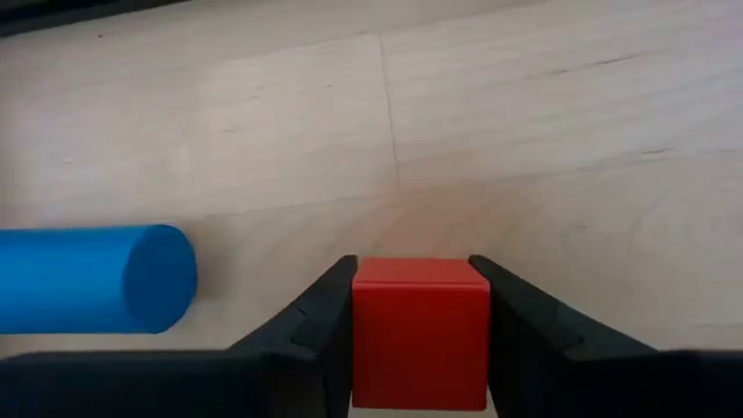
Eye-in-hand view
Q1. If the blue cylinder @ (94, 279) is struck on the side facing away from the red block @ (419, 331), which way does it get knocked from the camera's view, right or left?
(1) left
(2) right
A1. (2) right

Q2. To slide the blue cylinder @ (94, 279) away from the red block @ (419, 331), which way do I push it, right or left, from the camera's view?
(1) right
(2) left
A2. (2) left

